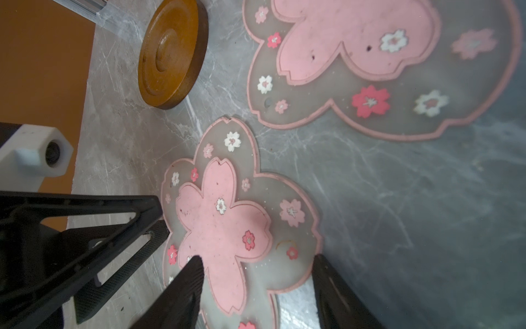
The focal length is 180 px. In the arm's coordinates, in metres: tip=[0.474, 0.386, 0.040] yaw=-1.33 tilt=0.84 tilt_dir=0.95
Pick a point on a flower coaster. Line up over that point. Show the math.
Flower coaster: at (242, 217)
Going straight down, the gripper lands at: (274, 253)
Gap right in the picture ≈ -0.025 m
Gap up in the picture ≈ 0.017 m
Picture right, in the arm's axes = (cos(yaw), sin(yaw)) = (cos(-1.33), sin(-1.33)) = (0.238, -0.971)
Picture up, in the arm's axes = (-sin(yaw), cos(yaw)) = (0.971, 0.238)
Move = gap right × picture right + gap up × picture up = -0.025 × (0.238, -0.971) + 0.017 × (0.971, 0.238) = (0.011, 0.028) m
Goal = tip + move = (0.474, 0.386) + (0.011, 0.028) = (0.485, 0.414) m
Length of the move = √(0.011² + 0.028²) = 0.030 m
Lined up already (within 0.02 m)? 0.030 ≥ 0.02, so no
